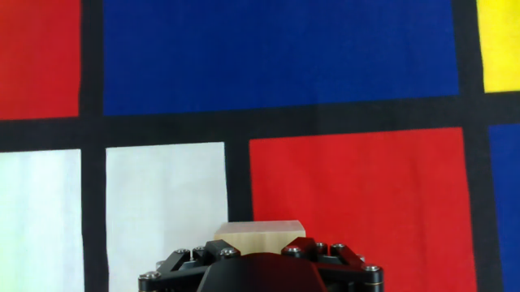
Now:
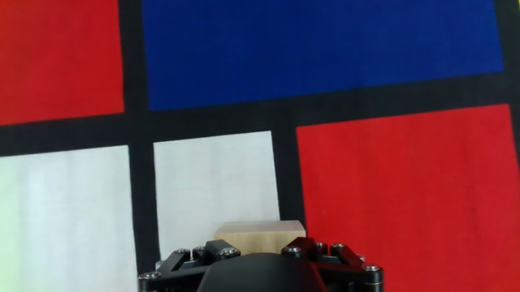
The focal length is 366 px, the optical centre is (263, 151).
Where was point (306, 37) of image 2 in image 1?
[265, 50]
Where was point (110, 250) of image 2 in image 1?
[58, 252]
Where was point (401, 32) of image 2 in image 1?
[359, 49]
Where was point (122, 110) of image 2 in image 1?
[76, 114]
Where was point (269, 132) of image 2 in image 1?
[222, 143]
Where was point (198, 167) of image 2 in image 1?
[150, 174]
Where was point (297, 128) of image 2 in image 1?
[250, 141]
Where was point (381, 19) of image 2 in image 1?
[340, 36]
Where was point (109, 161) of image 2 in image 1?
[60, 165]
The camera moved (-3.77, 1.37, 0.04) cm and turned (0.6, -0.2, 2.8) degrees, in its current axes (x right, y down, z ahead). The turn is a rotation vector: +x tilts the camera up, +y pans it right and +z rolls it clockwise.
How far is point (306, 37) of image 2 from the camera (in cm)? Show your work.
Same point in image 1: (265, 50)
Lens distortion: small
With the camera's turn undone = (265, 50) rotated by (-0.6, 0.2, -2.8) degrees = (261, 54)
Disparity in x = 261 - 306 = -45 px
Pixels from centre = 261 - 263 = -2 px
Depth = (focal length * move right - pixels from centre * move ahead) / disparity = (366 * (-3.77) - (-2) * 0.04) / (-45) = (-1379.82 - (-0.08)) / (-45) = -1379.74 / (-45) = 30.7 cm
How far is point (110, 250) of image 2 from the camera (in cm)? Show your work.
Same point in image 1: (58, 252)
Lens distortion: small
With the camera's turn undone = (58, 252) rotated by (-0.6, 0.2, -2.8) degrees = (64, 266)
Disparity in x = 64 - 110 = -46 px
Pixels from centre = 64 - 263 = -199 px
Depth = (focal length * move right - pixels from centre * move ahead) / disparity = (366 * (-3.77) - (-199) * 0.04) / (-46) = (-1379.82 - (-7.96)) / (-46) = -1371.86 / (-46) = 29.8 cm
